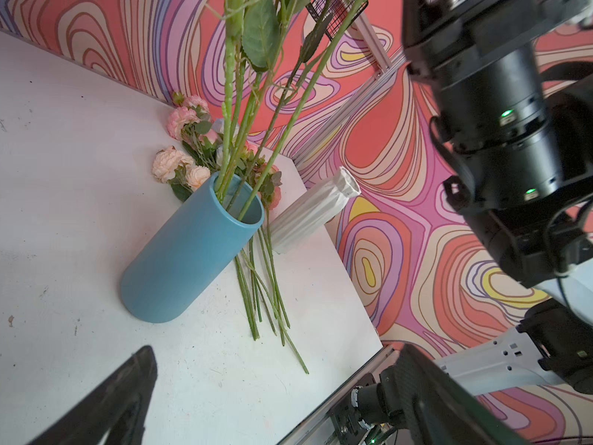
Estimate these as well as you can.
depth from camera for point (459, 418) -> About 0.069 metres from the camera.
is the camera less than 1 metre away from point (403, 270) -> yes
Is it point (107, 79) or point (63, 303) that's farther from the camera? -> Point (107, 79) is farther.
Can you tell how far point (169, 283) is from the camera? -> That's 0.275 metres.
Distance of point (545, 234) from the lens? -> Its depth is about 0.215 metres.
